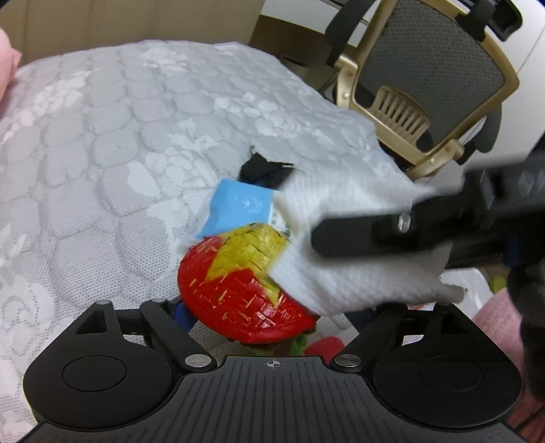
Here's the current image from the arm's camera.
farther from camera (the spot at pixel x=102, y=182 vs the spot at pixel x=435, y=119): The spot at pixel x=435, y=119.
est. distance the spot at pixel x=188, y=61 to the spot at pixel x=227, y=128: 27.5 centimetres.
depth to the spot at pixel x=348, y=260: 10.3 centimetres.
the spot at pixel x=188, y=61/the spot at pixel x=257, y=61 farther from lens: The spot at pixel x=257, y=61.
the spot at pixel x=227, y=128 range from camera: 35.4 centimetres.
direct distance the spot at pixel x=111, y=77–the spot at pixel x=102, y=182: 27.6 centimetres.
